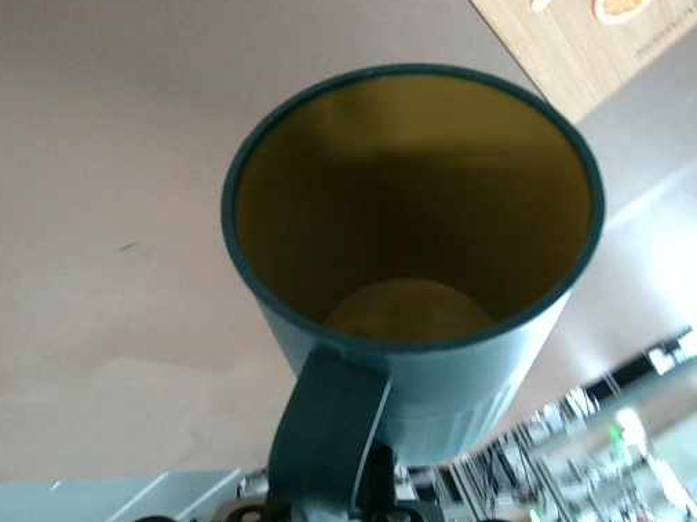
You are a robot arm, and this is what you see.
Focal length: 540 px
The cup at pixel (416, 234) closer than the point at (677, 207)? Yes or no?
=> Yes.
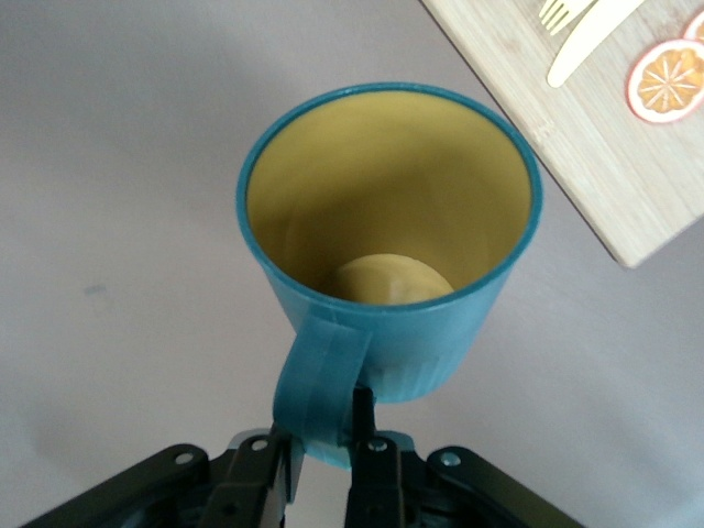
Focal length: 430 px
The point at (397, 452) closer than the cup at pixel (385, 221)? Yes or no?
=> Yes.
